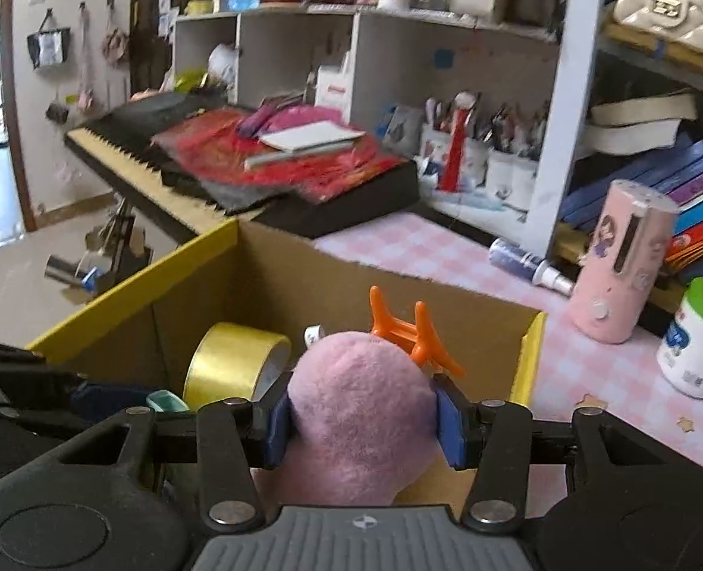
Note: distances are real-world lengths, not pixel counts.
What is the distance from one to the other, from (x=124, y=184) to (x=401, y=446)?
0.749 meters

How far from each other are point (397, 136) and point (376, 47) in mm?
177

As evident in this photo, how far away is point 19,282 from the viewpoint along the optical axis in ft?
5.324

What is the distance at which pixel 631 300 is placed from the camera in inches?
15.45

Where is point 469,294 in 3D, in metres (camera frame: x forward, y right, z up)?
(0.271, 0.074, -0.005)

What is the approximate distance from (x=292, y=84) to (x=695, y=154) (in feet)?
3.133

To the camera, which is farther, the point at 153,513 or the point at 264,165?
the point at 264,165

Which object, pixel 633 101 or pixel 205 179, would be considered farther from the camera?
pixel 205 179

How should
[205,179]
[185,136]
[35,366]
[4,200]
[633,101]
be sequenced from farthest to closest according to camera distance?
1. [4,200]
2. [185,136]
3. [205,179]
4. [633,101]
5. [35,366]

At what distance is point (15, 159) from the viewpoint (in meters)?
1.789

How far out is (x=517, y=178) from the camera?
0.687 m

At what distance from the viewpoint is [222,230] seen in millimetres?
316

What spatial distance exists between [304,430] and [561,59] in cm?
49.4

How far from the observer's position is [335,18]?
991mm

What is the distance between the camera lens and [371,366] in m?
0.113

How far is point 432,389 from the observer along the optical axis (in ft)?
0.401

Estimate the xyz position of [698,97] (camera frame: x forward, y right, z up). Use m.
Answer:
(0.392, 0.435, 0.235)

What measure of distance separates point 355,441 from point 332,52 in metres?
1.127

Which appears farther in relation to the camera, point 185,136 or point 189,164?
point 185,136

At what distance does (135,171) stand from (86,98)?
1697mm

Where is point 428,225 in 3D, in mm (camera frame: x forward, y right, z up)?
(625, 110, 85)

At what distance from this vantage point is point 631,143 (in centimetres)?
43.2

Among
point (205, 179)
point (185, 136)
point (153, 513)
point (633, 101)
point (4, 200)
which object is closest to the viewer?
point (153, 513)
